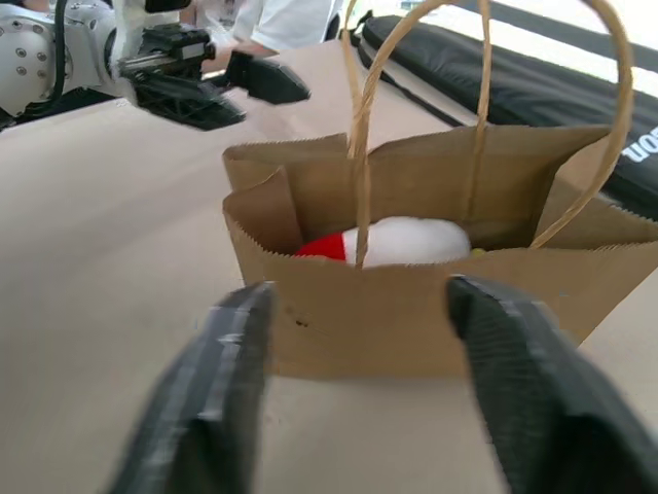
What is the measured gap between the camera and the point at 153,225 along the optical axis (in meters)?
0.391

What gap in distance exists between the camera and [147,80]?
0.877 feet

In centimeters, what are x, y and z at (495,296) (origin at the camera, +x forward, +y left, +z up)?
(8.1, -3.4, -1.0)

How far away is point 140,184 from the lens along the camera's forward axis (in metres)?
0.437

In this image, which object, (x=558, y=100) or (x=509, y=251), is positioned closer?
(x=509, y=251)

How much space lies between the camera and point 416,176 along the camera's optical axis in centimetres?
26.6

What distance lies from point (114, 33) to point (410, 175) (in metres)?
0.222

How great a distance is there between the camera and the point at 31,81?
0.910 ft

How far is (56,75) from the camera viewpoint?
28.5 centimetres

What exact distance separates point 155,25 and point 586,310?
0.324 metres

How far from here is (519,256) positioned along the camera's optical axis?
0.180m

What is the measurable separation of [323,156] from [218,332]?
0.188 m

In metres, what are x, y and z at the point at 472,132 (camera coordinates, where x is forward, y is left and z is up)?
(0.248, -0.091, 0.071)

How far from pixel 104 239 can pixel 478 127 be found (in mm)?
337

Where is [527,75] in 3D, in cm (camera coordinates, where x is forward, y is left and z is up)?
(53.4, -27.1, 22.9)

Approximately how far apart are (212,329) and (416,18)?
19.4cm

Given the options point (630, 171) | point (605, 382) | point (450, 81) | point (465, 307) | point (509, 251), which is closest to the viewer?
point (605, 382)

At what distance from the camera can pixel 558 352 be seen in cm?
6.6

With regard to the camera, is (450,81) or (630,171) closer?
(630,171)

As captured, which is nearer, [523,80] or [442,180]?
[442,180]

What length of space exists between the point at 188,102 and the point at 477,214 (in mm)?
207

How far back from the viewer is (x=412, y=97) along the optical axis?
0.579 metres

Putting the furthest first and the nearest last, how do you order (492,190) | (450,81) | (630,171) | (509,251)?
(450,81) → (630,171) → (492,190) → (509,251)
